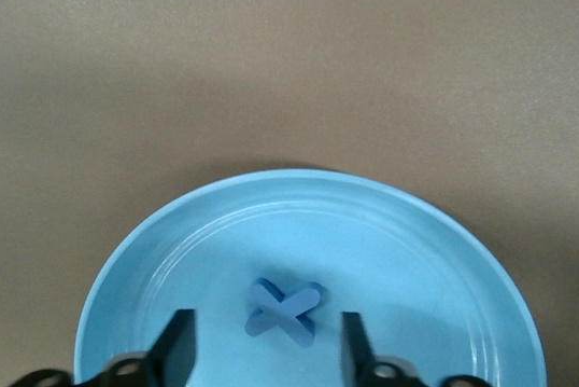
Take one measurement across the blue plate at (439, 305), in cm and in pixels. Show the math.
True size ≈ 17.4 cm
Edges: (85, 305), (524, 305)
Apparent size = 524 - 85 = 439 px
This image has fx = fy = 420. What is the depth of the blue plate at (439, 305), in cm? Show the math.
Distance from the camera = focal length · true size / apparent size = 420 · 17.4 / 439 = 16.6 cm
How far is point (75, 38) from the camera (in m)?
0.180
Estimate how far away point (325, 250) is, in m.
0.182
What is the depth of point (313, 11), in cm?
17.0
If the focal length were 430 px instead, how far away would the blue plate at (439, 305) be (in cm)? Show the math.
Distance from the camera = focal length · true size / apparent size = 430 · 17.4 / 439 = 17.0 cm
